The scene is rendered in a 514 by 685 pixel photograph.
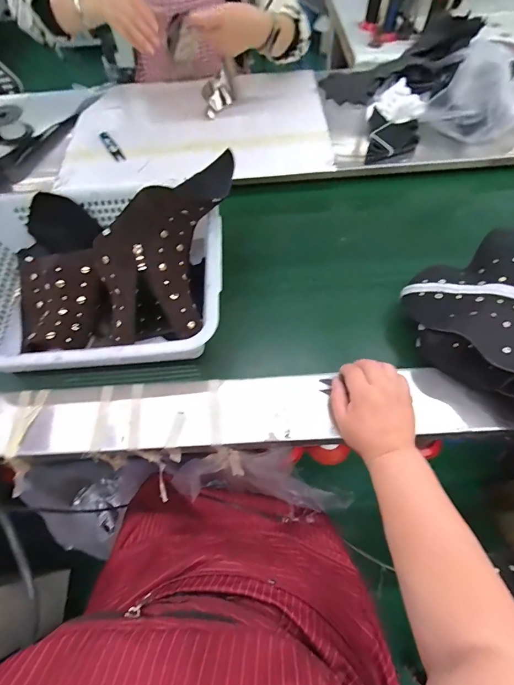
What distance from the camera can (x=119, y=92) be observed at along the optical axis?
32.47 inches

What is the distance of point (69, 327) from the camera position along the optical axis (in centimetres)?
49.9

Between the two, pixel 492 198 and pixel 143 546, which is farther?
pixel 492 198

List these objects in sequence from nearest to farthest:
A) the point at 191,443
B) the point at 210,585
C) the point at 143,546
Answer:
the point at 210,585 < the point at 191,443 < the point at 143,546

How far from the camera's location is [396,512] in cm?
33.9

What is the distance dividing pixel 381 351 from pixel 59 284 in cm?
51.6

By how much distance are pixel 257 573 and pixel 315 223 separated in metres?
0.542

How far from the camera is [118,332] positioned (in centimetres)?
48.9

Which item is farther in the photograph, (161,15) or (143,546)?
(161,15)

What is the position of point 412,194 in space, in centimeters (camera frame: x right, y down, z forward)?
(30.2, -28.7, 65.2)

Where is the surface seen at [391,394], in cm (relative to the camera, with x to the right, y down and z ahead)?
(15.6, 6.0, 38.8)

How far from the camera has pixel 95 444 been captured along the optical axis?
1.391 ft

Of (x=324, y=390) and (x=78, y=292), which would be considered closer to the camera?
(x=324, y=390)

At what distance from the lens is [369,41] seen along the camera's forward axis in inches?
34.28

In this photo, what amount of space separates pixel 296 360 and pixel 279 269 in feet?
0.515

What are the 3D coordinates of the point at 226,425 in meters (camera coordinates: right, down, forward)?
(-0.040, 0.108, 0.435)

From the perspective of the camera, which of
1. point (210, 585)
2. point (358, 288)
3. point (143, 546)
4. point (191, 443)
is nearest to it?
point (210, 585)

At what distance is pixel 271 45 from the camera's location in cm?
68.3

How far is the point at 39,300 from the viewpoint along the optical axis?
1.688 ft

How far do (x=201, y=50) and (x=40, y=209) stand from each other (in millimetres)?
602

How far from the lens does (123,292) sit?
1.563 feet

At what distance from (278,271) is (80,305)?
1.038 feet

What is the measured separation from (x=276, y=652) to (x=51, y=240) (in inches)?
25.94
